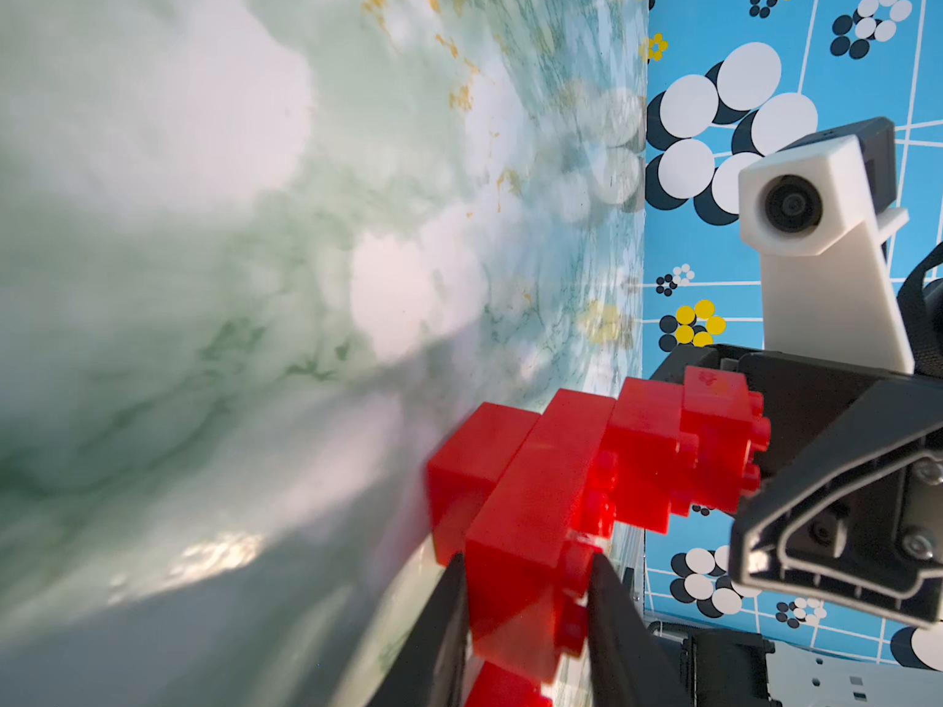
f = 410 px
From the fingertips, the distance to the joined red bricks located at (556, 481) comes to 2 cm.
